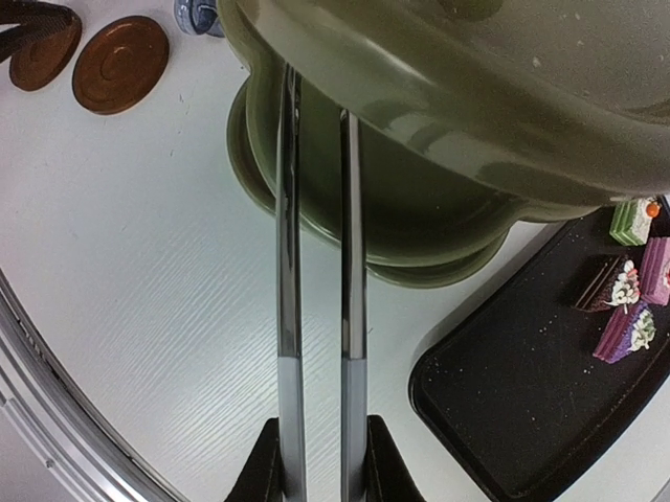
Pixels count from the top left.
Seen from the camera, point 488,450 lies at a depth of 0.28 m.
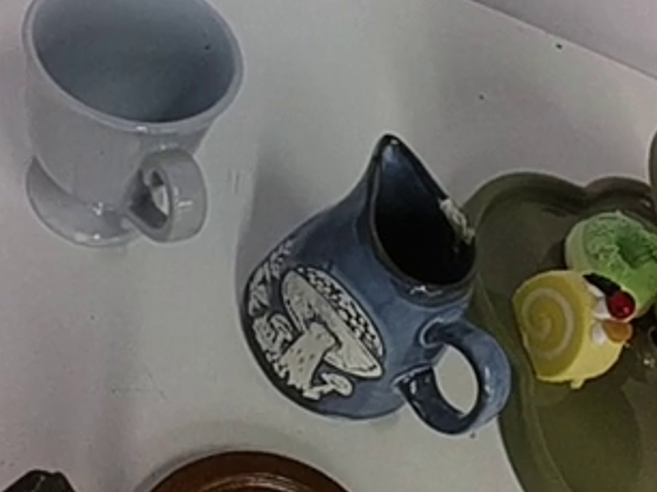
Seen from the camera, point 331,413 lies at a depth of 0.32 m.
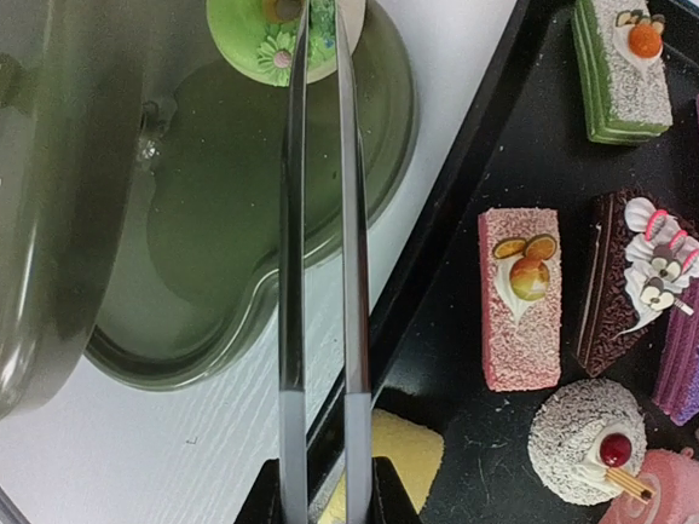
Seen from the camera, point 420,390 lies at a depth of 0.18 m.
